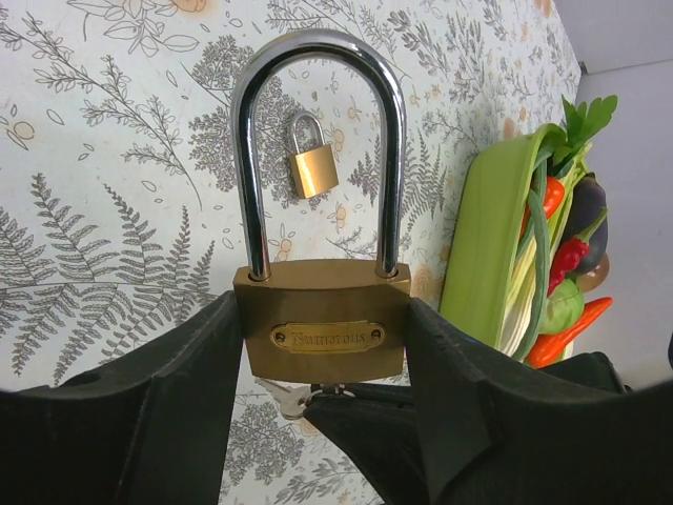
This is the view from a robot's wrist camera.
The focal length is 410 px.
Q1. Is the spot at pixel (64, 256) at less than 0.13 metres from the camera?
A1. no

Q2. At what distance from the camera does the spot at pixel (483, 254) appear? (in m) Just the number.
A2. 0.425

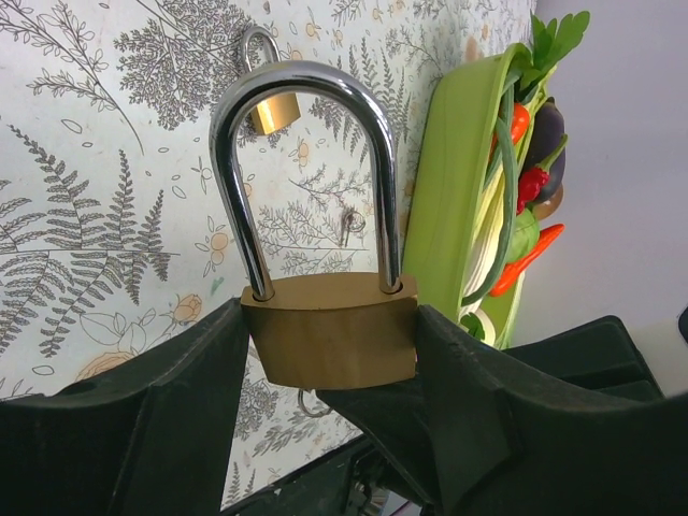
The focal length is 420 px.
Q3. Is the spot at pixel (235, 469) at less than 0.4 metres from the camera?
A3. yes

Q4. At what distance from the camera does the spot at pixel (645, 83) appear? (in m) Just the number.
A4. 0.656

